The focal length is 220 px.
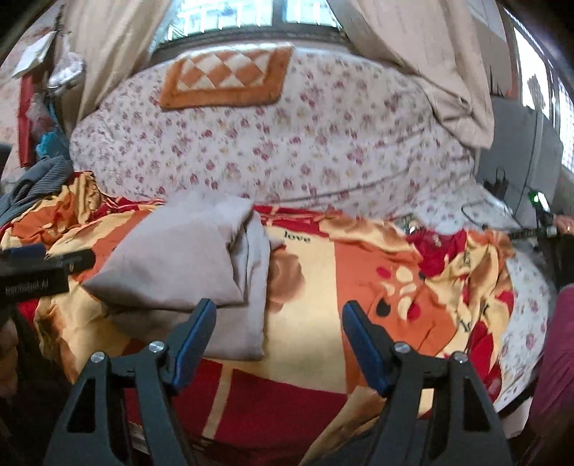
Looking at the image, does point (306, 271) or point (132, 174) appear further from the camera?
point (132, 174)

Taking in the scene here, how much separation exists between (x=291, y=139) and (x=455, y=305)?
1.831ft

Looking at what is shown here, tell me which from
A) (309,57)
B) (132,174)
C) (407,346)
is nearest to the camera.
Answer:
(407,346)

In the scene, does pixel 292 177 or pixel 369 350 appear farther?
pixel 292 177

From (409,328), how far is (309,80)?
64.9 centimetres

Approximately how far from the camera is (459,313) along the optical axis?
230 mm

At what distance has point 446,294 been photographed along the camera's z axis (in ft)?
0.95

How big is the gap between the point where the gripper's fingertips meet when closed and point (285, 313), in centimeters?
13.8

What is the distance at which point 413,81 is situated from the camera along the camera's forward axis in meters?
0.48

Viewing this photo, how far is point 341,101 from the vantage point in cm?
52.0

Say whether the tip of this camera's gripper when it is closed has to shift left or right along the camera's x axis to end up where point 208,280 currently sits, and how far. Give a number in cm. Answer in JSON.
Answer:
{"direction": "left", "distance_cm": 7.2}

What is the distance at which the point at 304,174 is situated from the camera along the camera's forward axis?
549 millimetres

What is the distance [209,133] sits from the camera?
560mm

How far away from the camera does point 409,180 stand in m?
0.53

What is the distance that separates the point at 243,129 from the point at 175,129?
0.722 feet

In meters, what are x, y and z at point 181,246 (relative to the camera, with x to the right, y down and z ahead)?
(-0.114, 0.002, 0.244)

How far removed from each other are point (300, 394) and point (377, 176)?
54.9 cm

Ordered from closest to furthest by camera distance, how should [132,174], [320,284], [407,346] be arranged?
[407,346]
[320,284]
[132,174]

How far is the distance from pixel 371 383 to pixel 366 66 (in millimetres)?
779

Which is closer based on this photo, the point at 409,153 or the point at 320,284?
the point at 320,284

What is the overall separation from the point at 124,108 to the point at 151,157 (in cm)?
28.5

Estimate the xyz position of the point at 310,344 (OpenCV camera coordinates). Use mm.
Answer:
(36, 110, 223)

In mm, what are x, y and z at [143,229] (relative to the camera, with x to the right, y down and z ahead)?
(-195, -22, 277)

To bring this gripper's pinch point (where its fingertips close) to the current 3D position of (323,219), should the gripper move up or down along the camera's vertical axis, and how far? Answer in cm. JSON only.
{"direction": "up", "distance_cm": 9.6}

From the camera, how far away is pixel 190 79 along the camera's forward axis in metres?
0.51

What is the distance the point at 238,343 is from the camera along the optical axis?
0.21 metres

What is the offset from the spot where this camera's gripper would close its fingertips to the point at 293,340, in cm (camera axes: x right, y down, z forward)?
(1.6, 7.0, 9.8)
